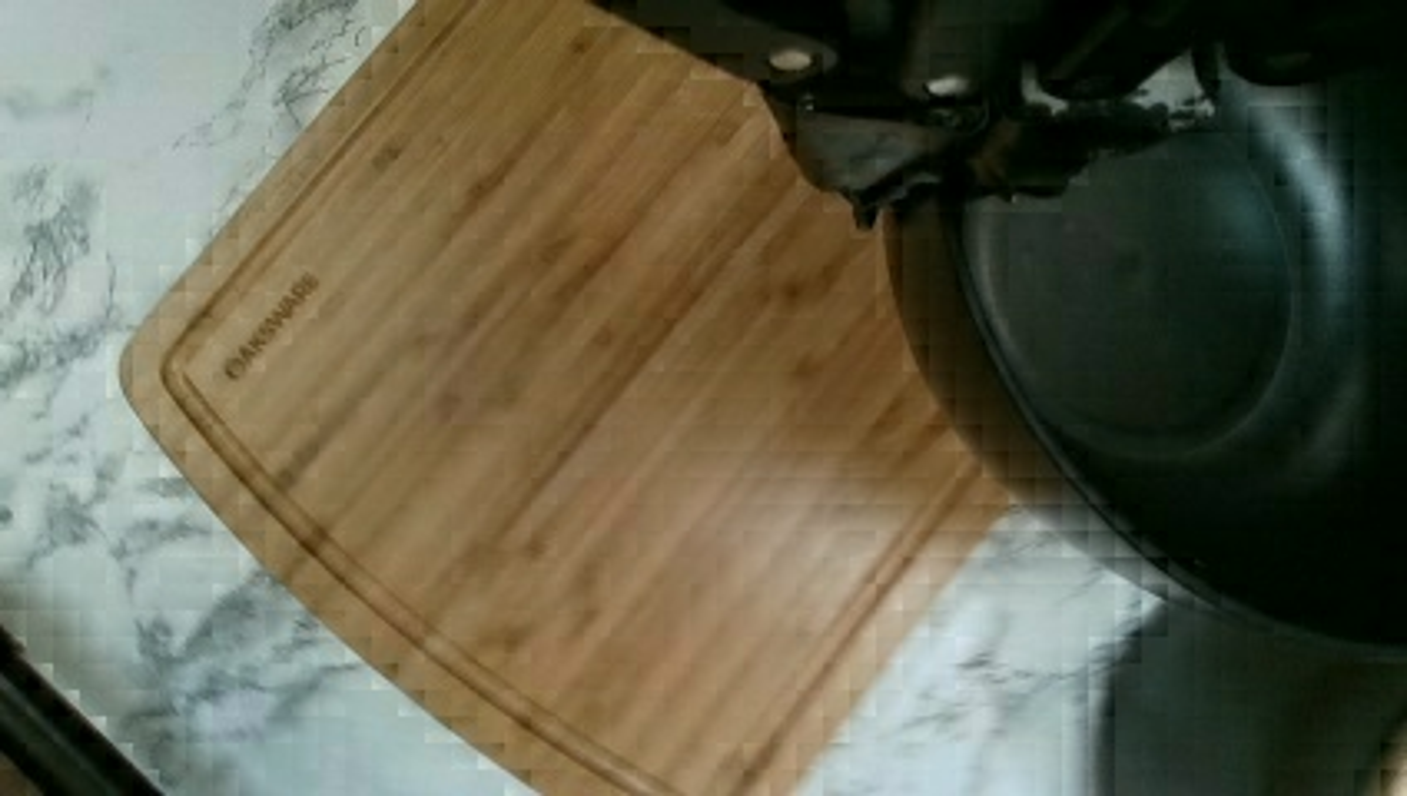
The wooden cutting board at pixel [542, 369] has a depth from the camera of 15.3 inches.
